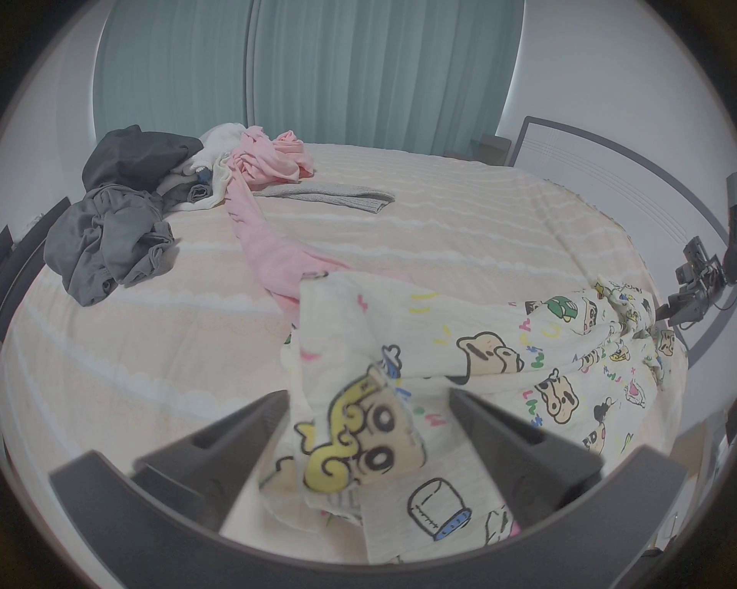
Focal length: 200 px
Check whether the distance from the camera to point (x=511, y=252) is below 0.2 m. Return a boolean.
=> false
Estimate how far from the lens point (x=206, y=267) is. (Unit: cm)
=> around 15.9 cm
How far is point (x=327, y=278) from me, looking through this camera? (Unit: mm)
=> around 90 mm
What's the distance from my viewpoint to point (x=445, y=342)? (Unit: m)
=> around 0.104 m
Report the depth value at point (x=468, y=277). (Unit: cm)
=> around 18.9 cm
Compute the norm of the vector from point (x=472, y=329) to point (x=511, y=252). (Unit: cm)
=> around 21.8 cm
